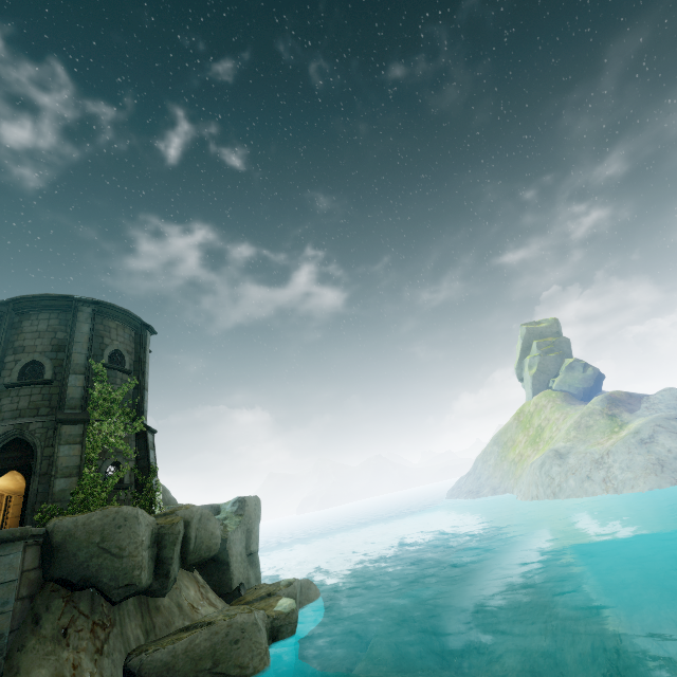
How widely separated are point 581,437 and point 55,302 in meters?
42.9

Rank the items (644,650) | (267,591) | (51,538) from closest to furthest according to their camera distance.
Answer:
(51,538) < (267,591) < (644,650)

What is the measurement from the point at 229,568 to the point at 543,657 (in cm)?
1817

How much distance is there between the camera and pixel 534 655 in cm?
1919

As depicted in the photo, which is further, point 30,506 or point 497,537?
point 497,537

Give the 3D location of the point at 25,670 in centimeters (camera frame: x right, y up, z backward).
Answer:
(-773, -820, -837)

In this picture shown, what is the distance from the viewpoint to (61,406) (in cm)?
1348

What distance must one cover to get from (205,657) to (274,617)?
3260 mm

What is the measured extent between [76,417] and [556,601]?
27824 mm

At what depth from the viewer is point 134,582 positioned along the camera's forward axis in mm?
10445

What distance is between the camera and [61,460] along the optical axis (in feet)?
40.4

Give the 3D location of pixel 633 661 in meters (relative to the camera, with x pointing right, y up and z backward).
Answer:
(13.65, -14.98, -15.69)

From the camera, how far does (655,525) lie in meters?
20.7

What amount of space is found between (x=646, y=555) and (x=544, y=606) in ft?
22.1

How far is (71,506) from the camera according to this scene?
37.9ft

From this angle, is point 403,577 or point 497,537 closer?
point 497,537

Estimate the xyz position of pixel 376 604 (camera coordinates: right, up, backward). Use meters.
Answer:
(4.17, -29.52, -37.56)

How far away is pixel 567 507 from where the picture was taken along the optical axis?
28.1 m

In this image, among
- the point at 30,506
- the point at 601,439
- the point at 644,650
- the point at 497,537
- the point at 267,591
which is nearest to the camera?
the point at 30,506

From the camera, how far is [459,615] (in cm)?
2542

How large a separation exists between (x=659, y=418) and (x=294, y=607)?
104 ft

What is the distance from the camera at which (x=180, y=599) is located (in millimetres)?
12242

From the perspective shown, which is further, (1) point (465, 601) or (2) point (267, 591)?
(1) point (465, 601)
